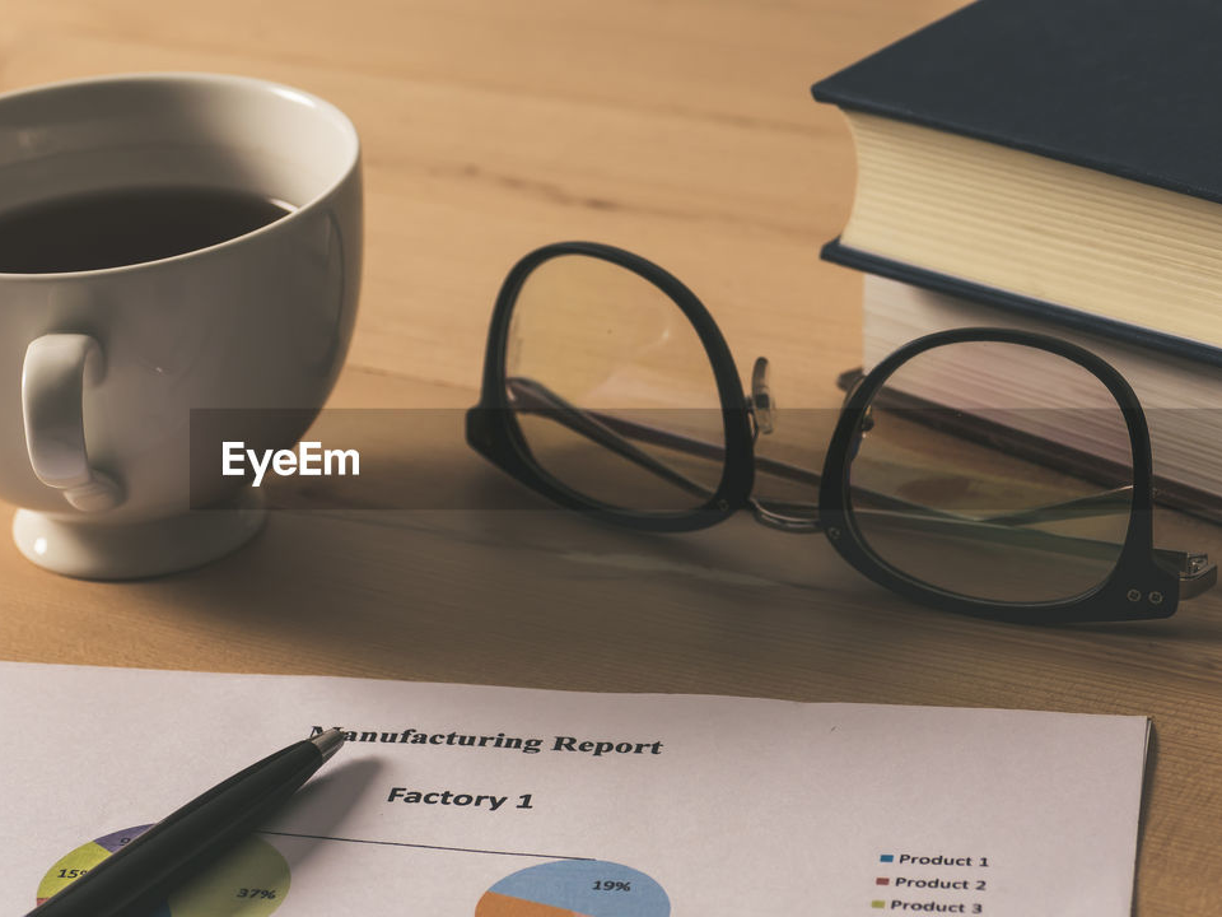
Prompt: Does a 0.9 inches opening suffice to grasp the black pen across its width?
Response: Yes.

Prompt: How long is it, the black eyeglass frame? Say it as you would aloud.
Response: Five inches.

Prompt: I need to know which is nearer the camera, the black eyeglass frame or the black pen.
Response: The black pen.

Prompt: Estimate the actual length of the eyeglasses. Say it as you would aloud.
Response: Six inches.

